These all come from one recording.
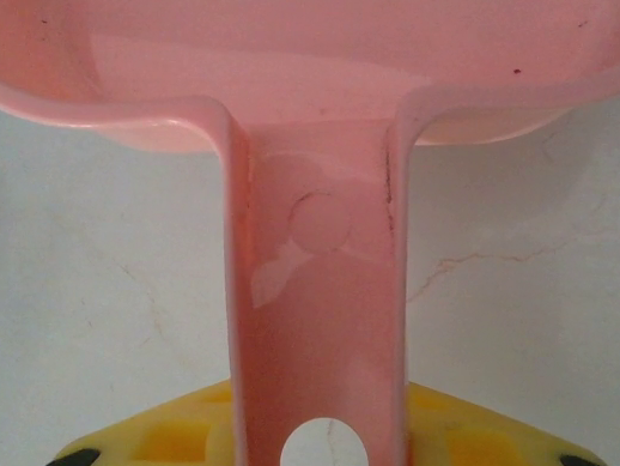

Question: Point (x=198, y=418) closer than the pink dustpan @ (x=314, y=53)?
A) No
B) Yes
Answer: B

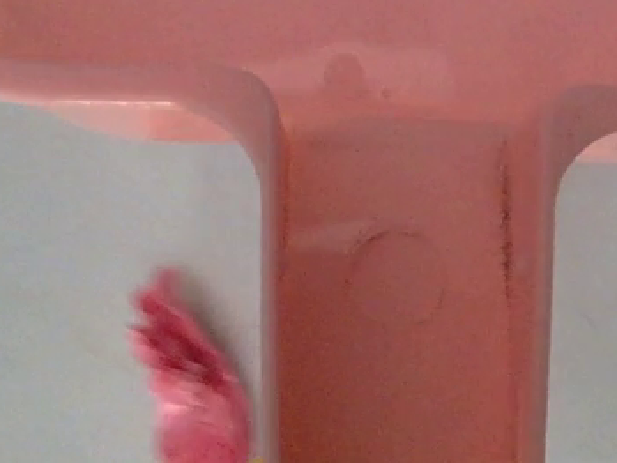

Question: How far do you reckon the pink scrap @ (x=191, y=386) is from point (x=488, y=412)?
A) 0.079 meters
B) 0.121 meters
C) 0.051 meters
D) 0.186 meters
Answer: D

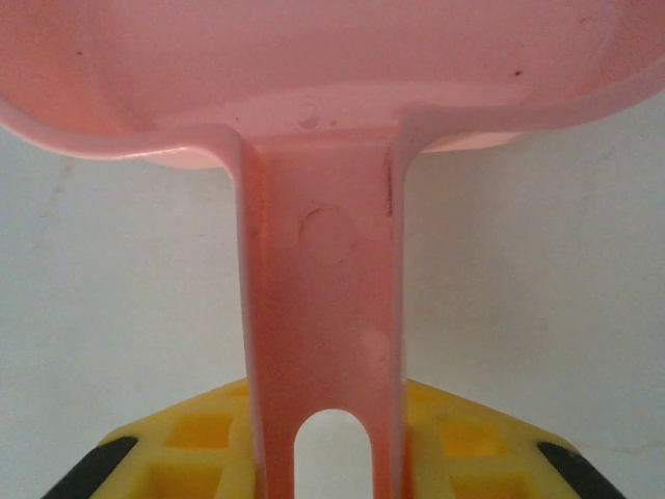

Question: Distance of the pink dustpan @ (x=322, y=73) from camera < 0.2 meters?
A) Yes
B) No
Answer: A

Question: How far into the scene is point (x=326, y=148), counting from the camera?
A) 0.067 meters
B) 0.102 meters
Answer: A

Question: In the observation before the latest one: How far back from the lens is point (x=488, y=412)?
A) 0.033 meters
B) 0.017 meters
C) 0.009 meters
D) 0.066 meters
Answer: D

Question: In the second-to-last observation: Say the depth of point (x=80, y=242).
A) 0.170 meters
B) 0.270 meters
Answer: B

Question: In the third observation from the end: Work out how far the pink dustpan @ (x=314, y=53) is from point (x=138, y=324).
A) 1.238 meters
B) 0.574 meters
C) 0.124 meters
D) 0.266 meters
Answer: C

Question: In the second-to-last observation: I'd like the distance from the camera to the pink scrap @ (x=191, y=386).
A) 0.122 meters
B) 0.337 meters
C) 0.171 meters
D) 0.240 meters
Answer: D

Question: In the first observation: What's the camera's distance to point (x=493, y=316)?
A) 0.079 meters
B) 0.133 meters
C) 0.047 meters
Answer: B

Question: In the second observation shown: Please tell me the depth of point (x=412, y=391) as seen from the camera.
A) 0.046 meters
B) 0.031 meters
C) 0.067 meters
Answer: C

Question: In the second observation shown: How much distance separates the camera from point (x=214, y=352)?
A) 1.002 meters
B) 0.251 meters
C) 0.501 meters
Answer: B

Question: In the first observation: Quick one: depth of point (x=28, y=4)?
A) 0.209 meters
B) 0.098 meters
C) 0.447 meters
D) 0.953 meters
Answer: B

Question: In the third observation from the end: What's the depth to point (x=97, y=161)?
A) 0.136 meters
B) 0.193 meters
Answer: B

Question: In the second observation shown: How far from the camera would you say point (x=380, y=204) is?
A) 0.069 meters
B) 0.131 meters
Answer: A

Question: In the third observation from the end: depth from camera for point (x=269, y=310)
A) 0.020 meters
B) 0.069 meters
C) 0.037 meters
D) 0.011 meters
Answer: B

